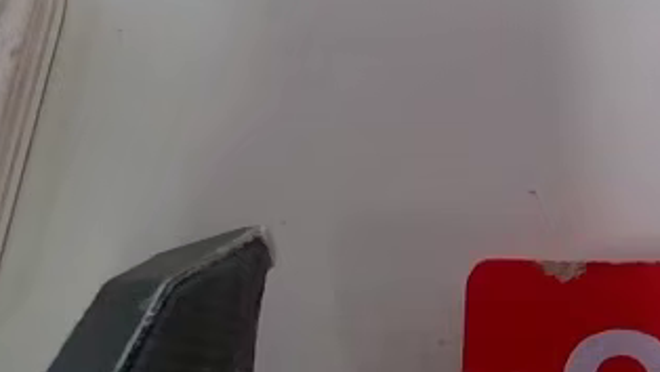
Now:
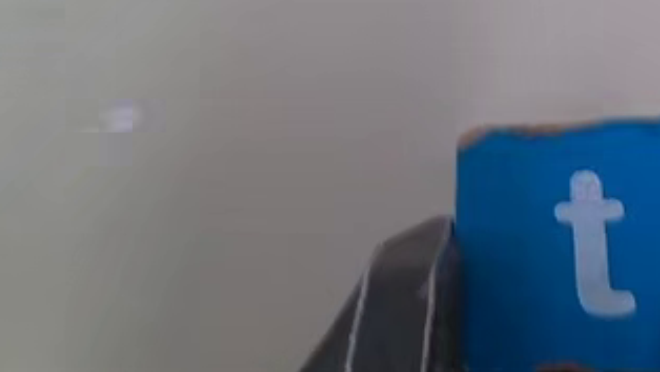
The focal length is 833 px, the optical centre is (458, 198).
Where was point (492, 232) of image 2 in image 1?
moved
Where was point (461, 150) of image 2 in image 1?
moved
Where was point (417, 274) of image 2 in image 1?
on the gripper
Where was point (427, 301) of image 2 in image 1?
on the gripper
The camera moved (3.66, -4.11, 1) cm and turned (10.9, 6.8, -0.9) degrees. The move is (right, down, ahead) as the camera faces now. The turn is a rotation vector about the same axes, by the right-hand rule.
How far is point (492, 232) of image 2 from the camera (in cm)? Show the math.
Same point in image 1: it moved, so can't triangulate
Depth by eye ≈ 9.7 cm
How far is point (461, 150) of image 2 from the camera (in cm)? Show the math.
Same point in image 1: it moved, so can't triangulate
Depth by eye ≈ 10.2 cm
